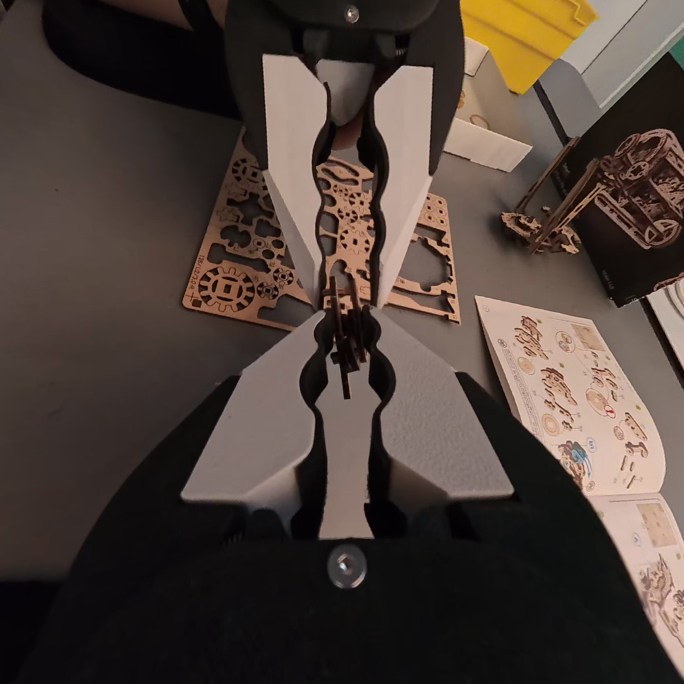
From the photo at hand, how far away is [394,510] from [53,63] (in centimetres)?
34.8

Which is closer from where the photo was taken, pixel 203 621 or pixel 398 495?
pixel 203 621

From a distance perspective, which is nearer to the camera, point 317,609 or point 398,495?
point 317,609

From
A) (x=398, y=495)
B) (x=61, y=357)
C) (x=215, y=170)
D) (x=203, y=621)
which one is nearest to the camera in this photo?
(x=203, y=621)

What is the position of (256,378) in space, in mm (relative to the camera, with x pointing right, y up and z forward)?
(-24, -10, 94)

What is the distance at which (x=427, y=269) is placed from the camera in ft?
0.850

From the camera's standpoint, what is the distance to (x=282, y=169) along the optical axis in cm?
13.6

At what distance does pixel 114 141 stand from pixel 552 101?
2.034 feet

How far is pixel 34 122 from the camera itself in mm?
196

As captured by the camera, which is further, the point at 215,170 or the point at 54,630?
the point at 215,170

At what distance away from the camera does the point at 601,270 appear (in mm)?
341

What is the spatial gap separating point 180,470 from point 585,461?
0.255 meters

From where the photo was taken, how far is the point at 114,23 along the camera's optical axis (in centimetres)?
22.3

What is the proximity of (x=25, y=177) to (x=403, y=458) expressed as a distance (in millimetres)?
243

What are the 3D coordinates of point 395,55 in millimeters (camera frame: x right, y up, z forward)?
(22, 116, 130)

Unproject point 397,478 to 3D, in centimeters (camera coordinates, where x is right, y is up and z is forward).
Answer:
(1.2, -2.9, 6.9)

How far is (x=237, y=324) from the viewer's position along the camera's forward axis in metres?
0.189

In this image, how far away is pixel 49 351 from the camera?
0.506 feet

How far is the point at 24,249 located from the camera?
6.59 inches

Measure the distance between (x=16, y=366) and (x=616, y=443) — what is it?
14.06 inches

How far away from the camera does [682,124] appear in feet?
0.912

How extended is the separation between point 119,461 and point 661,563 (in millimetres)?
340

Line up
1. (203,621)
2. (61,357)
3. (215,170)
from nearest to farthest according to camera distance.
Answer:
(203,621), (61,357), (215,170)
